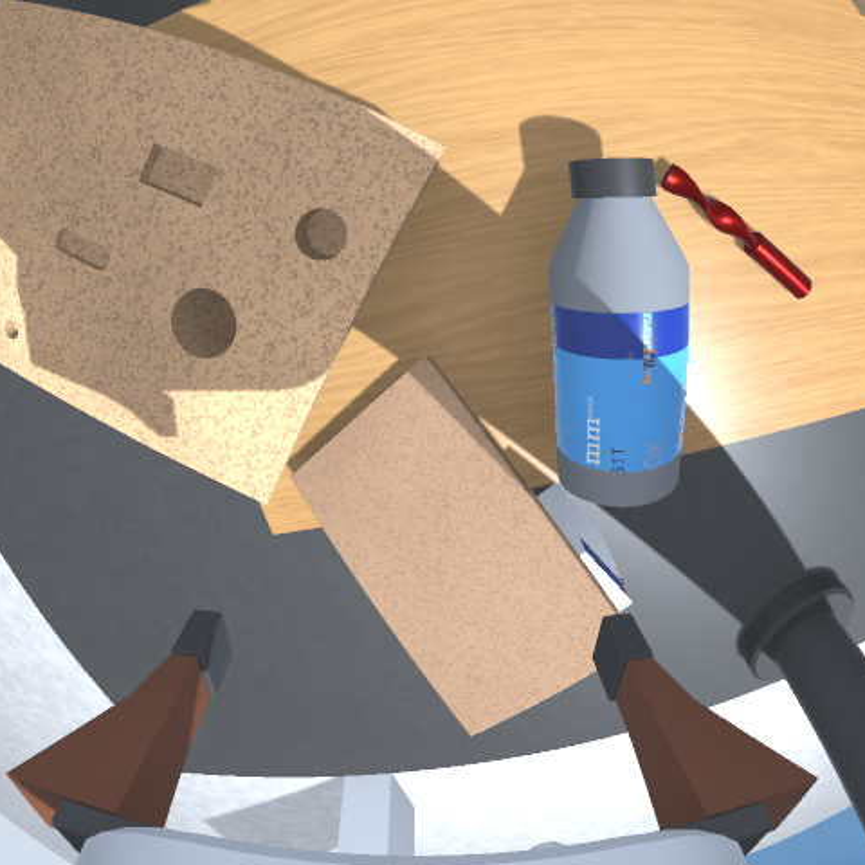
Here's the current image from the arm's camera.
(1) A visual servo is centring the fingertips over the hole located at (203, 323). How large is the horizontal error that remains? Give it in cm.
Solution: ~9.1cm
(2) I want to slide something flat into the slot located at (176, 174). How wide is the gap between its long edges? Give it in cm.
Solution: ~1.3cm
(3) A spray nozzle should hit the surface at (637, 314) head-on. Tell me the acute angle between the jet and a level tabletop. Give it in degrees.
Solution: ~82°
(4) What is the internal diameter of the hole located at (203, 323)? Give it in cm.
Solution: ~2.3cm
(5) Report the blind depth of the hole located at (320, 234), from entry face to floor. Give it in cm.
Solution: ~1.7cm
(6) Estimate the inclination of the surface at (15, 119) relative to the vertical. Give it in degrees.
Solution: ~90°
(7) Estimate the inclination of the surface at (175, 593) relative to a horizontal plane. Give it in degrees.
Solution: ~0°
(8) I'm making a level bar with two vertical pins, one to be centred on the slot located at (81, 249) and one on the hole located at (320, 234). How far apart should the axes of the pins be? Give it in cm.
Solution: ~8.4cm
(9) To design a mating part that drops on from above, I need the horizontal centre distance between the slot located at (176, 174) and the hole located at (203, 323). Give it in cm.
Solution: ~4.9cm
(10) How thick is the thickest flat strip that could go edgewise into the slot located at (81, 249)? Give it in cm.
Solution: ~0.8cm
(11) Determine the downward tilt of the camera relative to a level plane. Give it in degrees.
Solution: ~65°
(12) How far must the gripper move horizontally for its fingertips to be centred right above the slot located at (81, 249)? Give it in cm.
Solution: ~14.4cm
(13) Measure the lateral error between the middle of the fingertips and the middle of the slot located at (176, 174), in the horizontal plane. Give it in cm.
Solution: ~13.1cm
